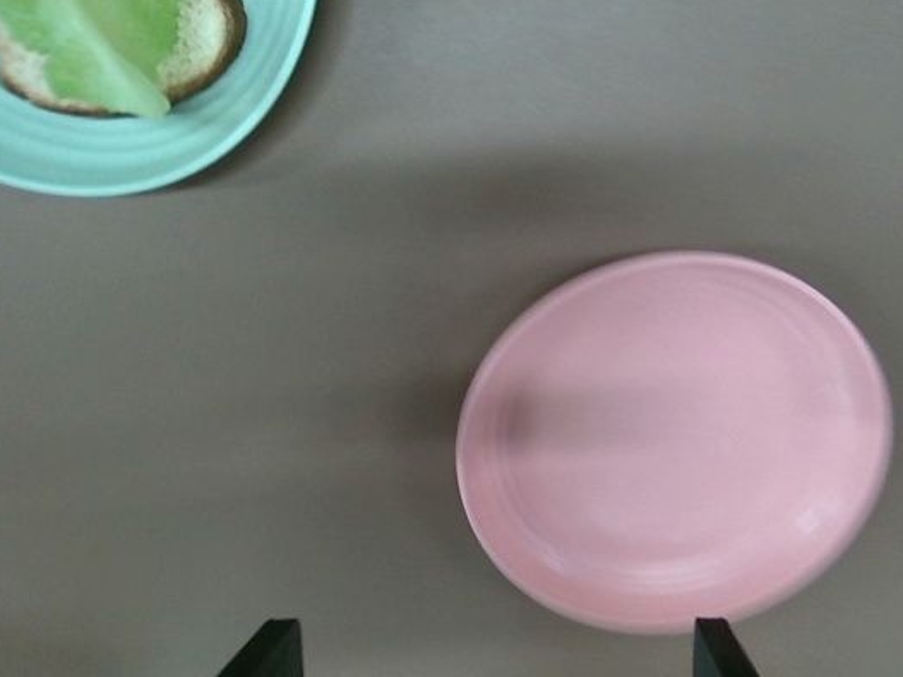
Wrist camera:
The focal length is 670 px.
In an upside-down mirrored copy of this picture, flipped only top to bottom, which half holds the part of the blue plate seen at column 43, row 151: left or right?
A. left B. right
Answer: A
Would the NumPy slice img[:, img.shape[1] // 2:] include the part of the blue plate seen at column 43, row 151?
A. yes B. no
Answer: B
